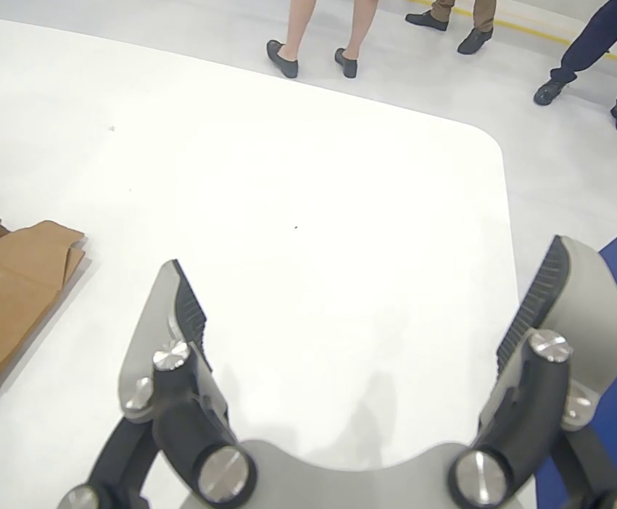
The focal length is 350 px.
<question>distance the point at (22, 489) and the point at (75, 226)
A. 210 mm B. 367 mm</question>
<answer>A. 210 mm</answer>
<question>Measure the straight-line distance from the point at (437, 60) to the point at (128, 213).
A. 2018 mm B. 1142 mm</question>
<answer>A. 2018 mm</answer>
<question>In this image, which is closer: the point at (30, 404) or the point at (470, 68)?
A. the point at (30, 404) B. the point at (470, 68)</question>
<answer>A. the point at (30, 404)</answer>
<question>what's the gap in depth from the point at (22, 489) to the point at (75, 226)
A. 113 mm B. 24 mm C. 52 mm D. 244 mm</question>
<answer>A. 113 mm</answer>
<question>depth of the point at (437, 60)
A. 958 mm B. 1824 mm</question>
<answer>B. 1824 mm</answer>
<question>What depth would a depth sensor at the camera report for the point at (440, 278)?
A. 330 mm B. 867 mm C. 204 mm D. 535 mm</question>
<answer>A. 330 mm</answer>
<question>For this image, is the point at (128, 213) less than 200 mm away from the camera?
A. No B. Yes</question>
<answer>A. No</answer>
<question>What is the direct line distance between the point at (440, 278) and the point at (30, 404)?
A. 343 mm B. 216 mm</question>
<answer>A. 343 mm</answer>
